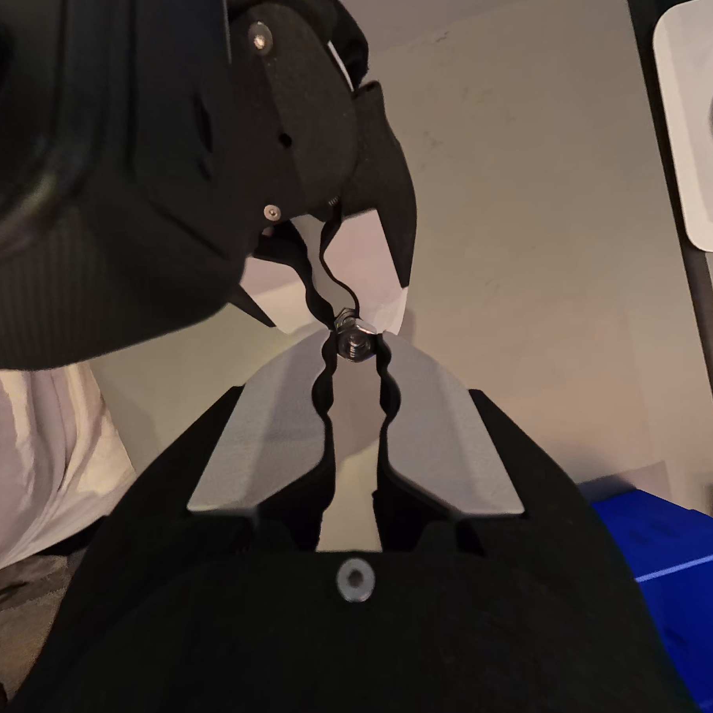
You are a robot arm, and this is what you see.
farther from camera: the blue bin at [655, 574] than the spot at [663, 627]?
No
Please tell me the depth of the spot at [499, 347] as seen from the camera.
Roughly 31.4 centimetres
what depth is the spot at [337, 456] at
Roughly 31.4 centimetres
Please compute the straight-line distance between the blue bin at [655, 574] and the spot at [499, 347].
Roughly 20.3 centimetres
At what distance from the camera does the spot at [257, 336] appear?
Roughly 30.1 centimetres
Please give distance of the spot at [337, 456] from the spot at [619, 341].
Roughly 30.7 centimetres
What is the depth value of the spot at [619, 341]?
Roughly 32.0 centimetres
